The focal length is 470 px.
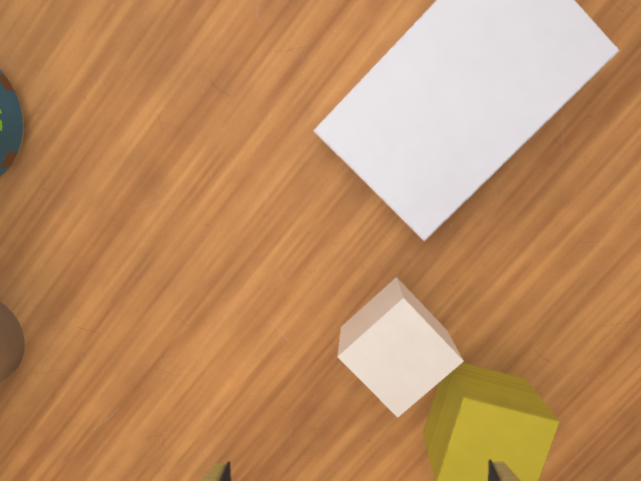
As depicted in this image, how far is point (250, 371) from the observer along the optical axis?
0.809ft

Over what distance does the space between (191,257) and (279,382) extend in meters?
0.078

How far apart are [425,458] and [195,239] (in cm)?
16.5

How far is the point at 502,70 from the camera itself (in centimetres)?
19.2

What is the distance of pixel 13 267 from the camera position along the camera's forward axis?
248mm

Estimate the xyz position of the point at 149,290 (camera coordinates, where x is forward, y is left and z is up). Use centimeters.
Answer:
(24.4, 8.6, -2.5)

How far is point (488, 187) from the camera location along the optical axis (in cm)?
22.2

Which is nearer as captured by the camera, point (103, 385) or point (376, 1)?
point (376, 1)

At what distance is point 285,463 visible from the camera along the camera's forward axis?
25.3 centimetres

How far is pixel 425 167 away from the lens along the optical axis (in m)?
0.200

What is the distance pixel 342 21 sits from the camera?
216 millimetres

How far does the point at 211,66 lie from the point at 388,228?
11.3cm

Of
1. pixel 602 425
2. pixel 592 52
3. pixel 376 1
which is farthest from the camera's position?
pixel 602 425

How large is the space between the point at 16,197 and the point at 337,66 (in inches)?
6.66

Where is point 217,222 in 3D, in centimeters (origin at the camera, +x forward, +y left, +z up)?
(23.6, 5.0, 0.9)

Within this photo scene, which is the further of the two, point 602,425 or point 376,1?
point 602,425

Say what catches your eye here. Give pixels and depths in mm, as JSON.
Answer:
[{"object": "cube", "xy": [487, 426], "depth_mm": 196}, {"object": "box", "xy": [462, 99], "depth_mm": 195}, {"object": "block", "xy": [397, 348], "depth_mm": 199}]

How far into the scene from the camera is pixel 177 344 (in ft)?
0.811
